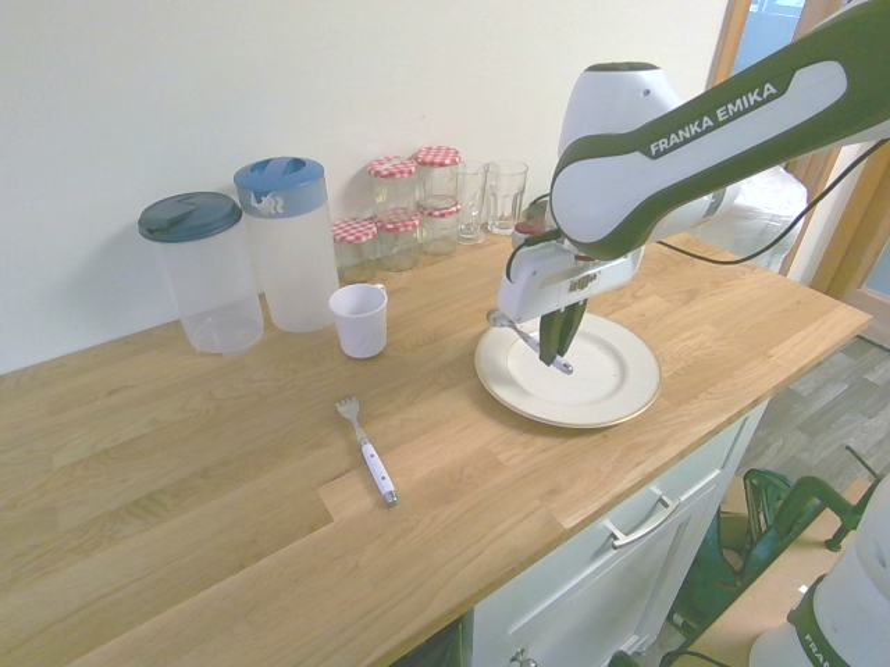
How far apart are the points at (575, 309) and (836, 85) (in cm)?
37.4
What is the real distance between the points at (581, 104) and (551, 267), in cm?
15.8
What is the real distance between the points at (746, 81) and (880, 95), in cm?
6.9
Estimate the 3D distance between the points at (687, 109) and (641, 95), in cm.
13.1
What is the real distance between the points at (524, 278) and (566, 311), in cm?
11.1
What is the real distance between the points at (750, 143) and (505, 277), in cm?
27.8
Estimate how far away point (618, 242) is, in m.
0.423
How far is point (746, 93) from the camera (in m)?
0.330
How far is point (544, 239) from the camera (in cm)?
56.2
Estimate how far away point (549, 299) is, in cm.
60.1
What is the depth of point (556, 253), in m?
0.569
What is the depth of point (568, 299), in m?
0.621
